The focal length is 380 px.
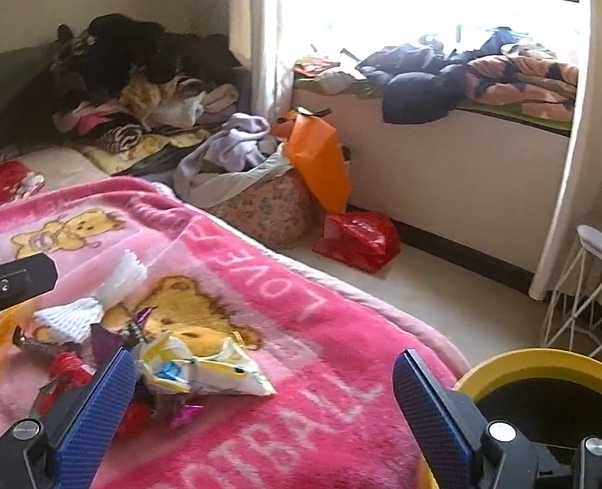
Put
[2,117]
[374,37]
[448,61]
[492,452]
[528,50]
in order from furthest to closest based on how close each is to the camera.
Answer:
1. [374,37]
2. [2,117]
3. [448,61]
4. [528,50]
5. [492,452]

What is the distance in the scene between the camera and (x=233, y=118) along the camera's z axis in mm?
1536

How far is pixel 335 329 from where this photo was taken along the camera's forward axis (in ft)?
1.179

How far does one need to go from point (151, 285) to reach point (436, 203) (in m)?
1.361

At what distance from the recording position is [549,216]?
1166 millimetres

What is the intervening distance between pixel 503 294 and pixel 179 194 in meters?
1.449

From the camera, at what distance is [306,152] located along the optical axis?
4.874 ft

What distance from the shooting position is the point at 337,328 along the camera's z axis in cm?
36.1

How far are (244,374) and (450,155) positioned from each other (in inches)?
53.99

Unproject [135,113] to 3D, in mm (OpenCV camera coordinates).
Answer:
(-758, -622, 1548)

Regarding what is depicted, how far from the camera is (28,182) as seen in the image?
0.812 metres

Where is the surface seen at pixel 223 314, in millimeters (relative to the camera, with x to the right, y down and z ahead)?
(-81, 73, 383)

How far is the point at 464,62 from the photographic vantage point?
4.046ft

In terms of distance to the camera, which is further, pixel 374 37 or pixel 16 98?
pixel 374 37

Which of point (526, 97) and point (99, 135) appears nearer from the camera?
point (526, 97)

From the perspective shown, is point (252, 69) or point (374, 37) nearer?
point (252, 69)

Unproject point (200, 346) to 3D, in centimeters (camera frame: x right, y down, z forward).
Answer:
(-9.1, 9.3, 32.5)

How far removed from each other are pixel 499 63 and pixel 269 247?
3.958ft

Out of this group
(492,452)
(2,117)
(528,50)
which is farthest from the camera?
(2,117)

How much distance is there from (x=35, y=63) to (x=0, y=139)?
1.587 ft

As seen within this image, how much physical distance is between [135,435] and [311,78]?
183.6cm

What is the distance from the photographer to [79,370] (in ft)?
0.793

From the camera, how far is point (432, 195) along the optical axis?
151.2 centimetres
